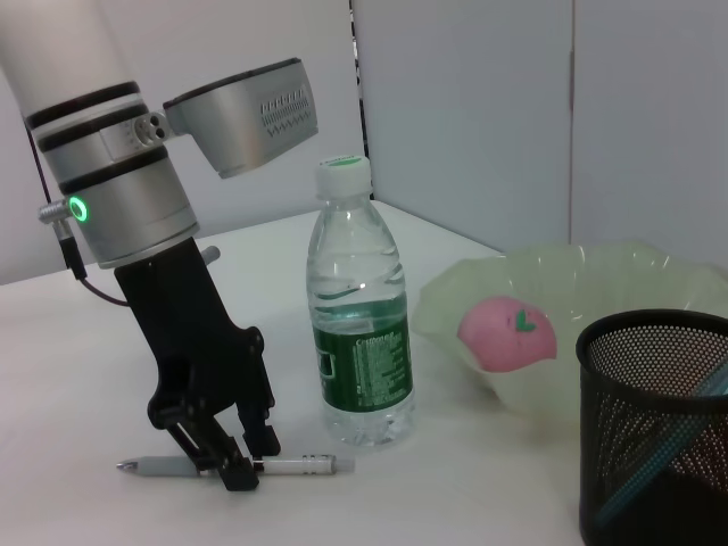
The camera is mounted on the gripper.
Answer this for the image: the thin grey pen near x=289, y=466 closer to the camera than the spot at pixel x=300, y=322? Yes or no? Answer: Yes
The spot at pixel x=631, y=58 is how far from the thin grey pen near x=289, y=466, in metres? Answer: 0.382 metres
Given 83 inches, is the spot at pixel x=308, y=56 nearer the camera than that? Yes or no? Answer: Yes
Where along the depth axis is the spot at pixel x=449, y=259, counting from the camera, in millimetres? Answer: 731 millimetres
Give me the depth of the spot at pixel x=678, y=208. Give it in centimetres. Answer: 51.7 centimetres
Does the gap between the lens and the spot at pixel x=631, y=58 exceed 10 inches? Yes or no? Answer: Yes
